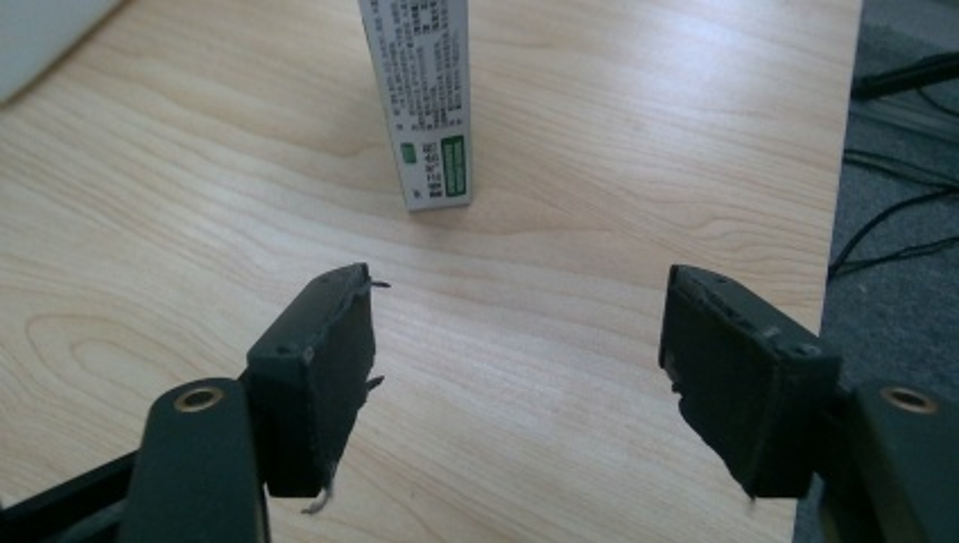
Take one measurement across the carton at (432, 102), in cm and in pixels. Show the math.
Actual size ≈ 2.7 cm
Opposite edges: (383, 106), (469, 100)
Size in the image = √((469 - 383)² + (106 - 100)²) = 86 px
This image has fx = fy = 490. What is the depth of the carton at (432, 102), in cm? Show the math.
Distance = focal length · actual size / size in the image = 490 · 2.7 / 86 = 15.4 cm
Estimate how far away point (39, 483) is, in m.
0.158
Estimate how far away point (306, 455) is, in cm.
7.2
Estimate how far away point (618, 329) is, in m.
0.187
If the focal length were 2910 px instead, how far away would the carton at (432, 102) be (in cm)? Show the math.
Distance = focal length · actual size / size in the image = 2910 · 2.7 / 86 = 91.4 cm
